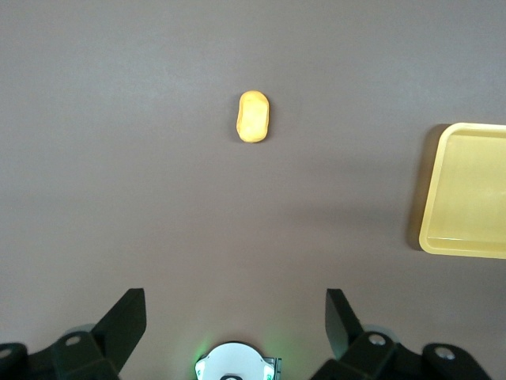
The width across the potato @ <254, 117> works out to 2 inches.
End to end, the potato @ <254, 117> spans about 4 inches.
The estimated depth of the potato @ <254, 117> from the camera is 21 inches.
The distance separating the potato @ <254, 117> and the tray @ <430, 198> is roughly 15 inches.
